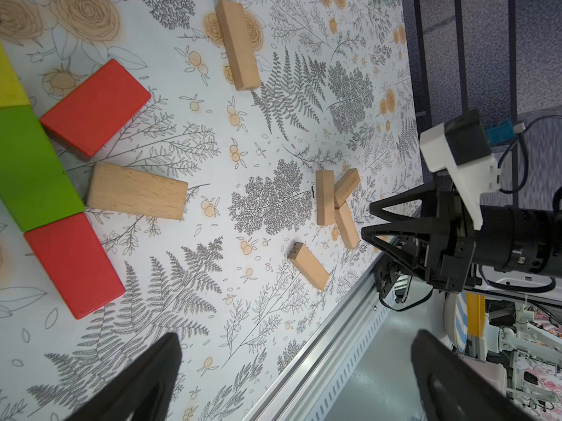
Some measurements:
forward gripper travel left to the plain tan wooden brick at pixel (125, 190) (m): 0.09
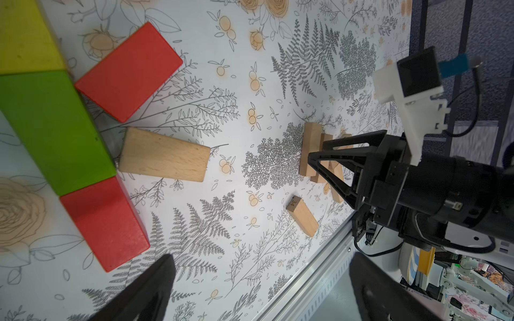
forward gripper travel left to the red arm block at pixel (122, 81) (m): 0.06
